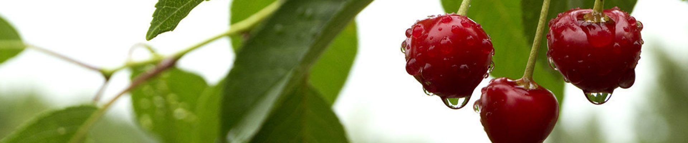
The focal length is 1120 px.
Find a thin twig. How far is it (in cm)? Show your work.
Location: (63, 58)
Edge pixels: (25, 44), (100, 71)
Apparent size = √((100 − 25)² + (71 − 44)²) = 80 px
Real size ≈ 2.3 cm
Depth = focal length × real size / apparent size = 1120 × 2.3 / 80 = 32.2 cm
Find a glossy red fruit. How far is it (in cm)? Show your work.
Location: (595, 51)
Edge pixels: (548, 34), (635, 66)
Apparent size = √((635 − 548)² + (66 − 34)²) = 93 px
Real size ≈ 1.8 cm
Depth = focal length × real size / apparent size = 1120 × 1.8 / 93 = 21.7 cm
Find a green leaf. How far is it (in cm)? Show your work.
Location: (335, 64)
Edge pixels: (320, 95), (355, 21)
Apparent size = √((355 − 320)² + (95 − 21)²) = 82 px
Real size ≈ 2.4 cm
Depth = focal length × real size / apparent size = 1120 × 2.4 / 82 = 32.8 cm
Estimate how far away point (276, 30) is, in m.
0.207
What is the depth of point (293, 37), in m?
0.203
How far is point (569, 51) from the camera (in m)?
0.215
